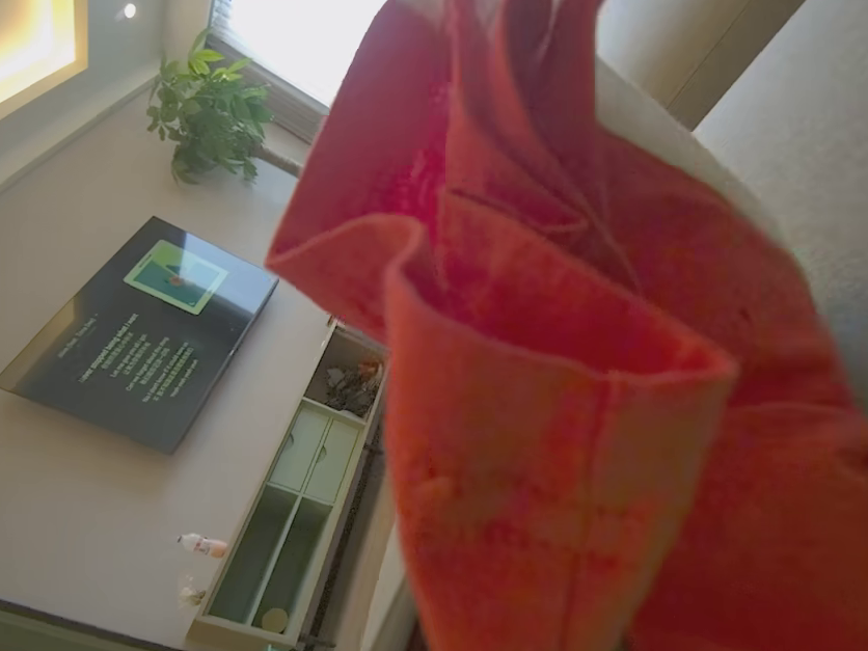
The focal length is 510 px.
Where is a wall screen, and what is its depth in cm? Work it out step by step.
Pixel: (141, 329)
Endpoints: (76, 294), (218, 382)
Apparent span = sqrt((218 - 76)**2 + (382 - 294)**2) = 167 px
Actual span ~ 75.4 cm
Depth = focal length * actual span / apparent span = 510 * 75.4 / 167 = 230.3 cm
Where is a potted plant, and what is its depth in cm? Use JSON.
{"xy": [210, 113], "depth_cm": 294.3}
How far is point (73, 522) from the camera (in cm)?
191.7
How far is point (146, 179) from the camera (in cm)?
283.8
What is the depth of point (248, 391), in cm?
244.4
